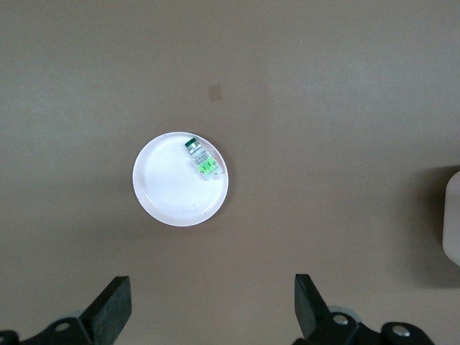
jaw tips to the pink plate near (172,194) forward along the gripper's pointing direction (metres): 0.396
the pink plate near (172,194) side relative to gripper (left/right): left
